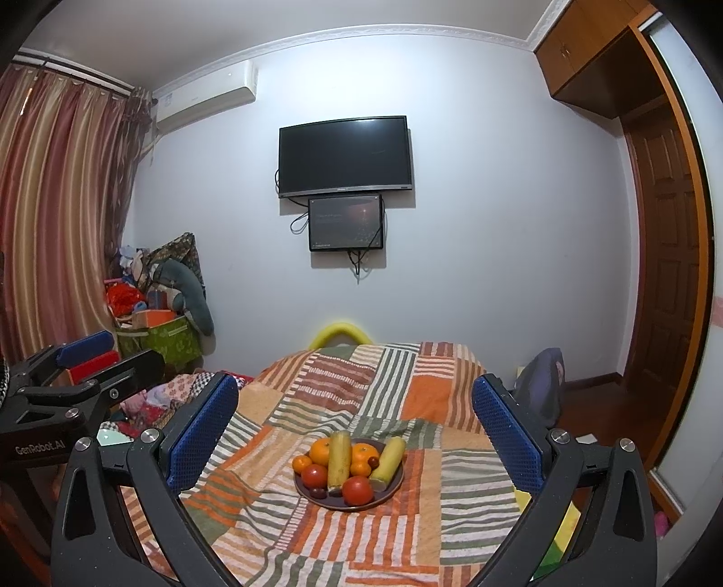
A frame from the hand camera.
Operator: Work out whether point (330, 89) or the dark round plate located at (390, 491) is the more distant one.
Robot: Point (330, 89)
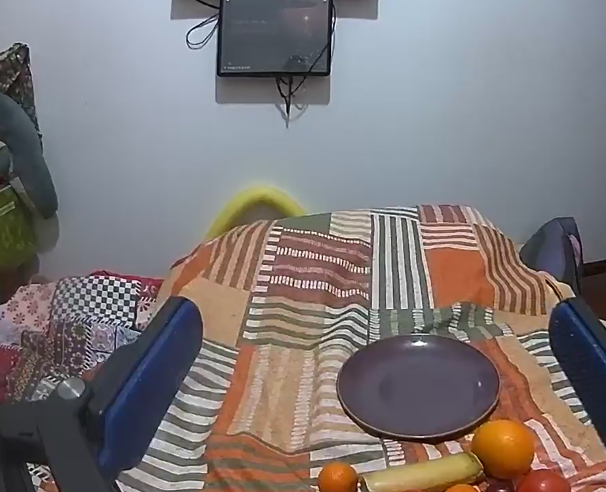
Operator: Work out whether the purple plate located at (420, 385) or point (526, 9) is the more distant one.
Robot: Point (526, 9)
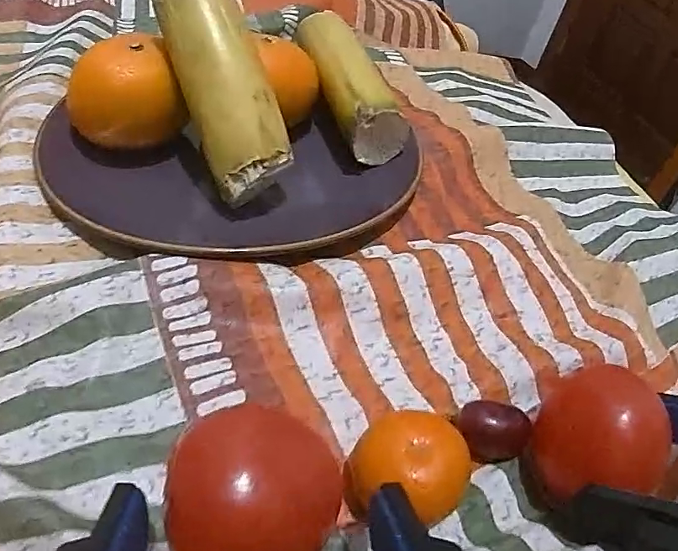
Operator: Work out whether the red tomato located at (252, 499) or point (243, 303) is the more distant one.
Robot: Point (243, 303)
